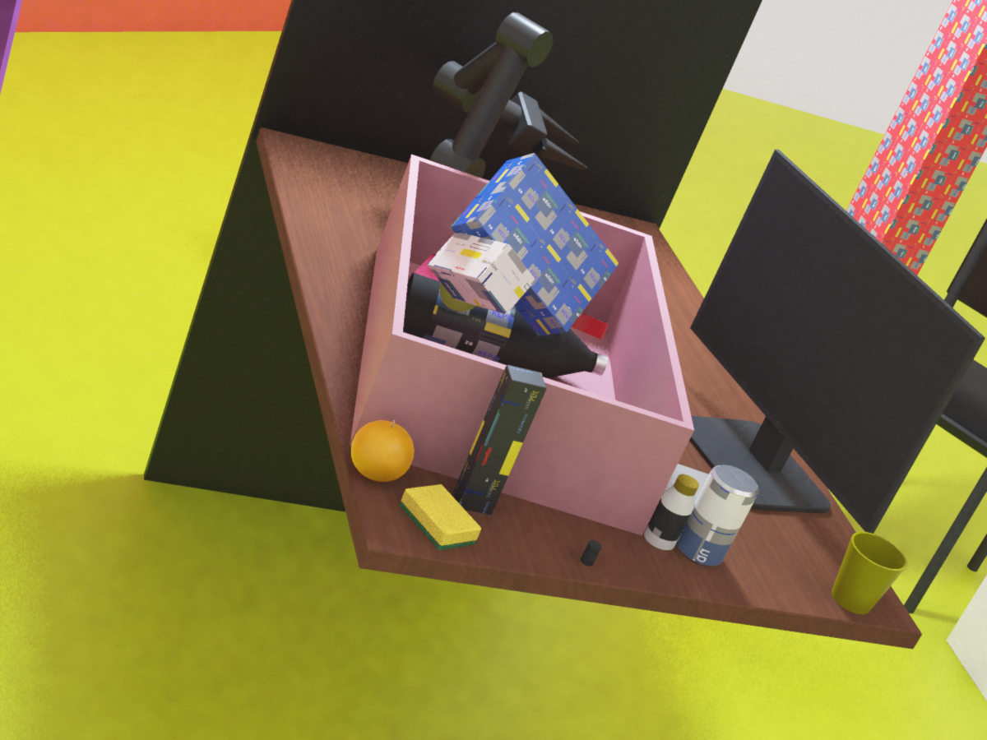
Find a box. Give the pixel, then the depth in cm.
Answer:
[481, 272], 215.2 cm

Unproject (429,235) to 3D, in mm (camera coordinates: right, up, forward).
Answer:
(-100, 211, 2580)

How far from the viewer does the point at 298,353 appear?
3.128 m

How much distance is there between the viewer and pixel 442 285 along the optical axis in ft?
7.549

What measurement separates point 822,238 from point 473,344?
0.518m

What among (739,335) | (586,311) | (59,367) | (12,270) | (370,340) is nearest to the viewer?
(370,340)

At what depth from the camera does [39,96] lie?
14.938 feet

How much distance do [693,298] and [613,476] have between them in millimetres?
863

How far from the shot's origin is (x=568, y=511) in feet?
6.978

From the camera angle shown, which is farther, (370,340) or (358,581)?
(358,581)

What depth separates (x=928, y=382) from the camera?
212.9 cm

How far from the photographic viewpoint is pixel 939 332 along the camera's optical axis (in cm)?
211.9

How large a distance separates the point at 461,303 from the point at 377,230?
0.419 metres

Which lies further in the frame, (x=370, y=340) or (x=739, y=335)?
(x=739, y=335)

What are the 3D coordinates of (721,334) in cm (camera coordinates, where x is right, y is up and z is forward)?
(34.8, 5.5, 250.9)

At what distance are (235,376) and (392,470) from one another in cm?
118.9

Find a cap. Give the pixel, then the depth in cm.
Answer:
(590, 552), 202.9 cm

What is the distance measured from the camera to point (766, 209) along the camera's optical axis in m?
2.441

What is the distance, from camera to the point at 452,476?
2.101m
